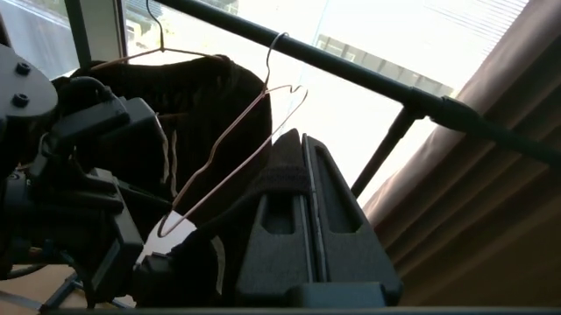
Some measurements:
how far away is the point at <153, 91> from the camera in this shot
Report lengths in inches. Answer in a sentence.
Seen from the camera, the point at <153, 91> lies at a depth of 19.3 in.

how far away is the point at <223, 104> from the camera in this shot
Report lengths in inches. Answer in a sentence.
Seen from the camera, the point at <223, 104> lies at a depth of 21.9 in.

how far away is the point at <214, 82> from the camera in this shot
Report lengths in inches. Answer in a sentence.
Seen from the camera, the point at <214, 82> lies at a depth of 20.7 in.

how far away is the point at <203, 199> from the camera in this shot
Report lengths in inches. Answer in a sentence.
Seen from the camera, the point at <203, 199> lies at a depth of 28.5 in.

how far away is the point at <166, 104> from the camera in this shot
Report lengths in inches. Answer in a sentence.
Seen from the camera, the point at <166, 104> lies at a depth of 20.2 in.

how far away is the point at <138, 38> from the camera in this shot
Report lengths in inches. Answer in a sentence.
Seen from the camera, the point at <138, 38> lies at a depth of 49.5 in.

